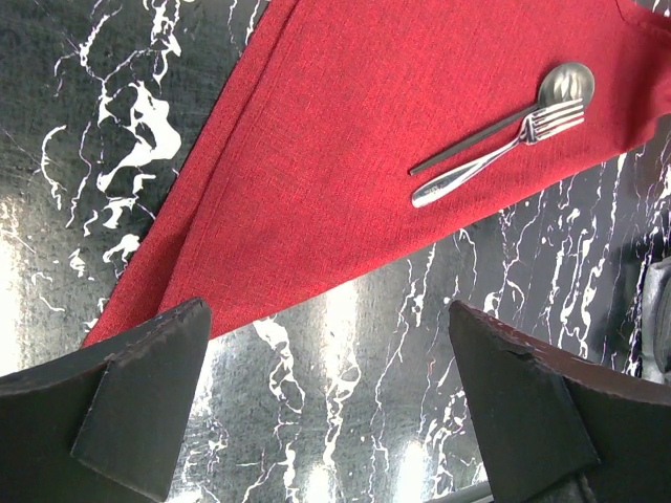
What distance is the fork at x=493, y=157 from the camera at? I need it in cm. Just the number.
33.2
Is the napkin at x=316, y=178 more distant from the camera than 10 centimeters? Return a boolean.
true
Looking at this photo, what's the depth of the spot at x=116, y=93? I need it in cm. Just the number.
20.4
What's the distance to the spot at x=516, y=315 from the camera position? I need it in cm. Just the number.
40.4
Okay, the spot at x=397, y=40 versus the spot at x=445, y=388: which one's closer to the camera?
spot at x=397, y=40
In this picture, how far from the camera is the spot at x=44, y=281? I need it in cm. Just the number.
20.1
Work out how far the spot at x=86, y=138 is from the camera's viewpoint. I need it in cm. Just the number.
20.0
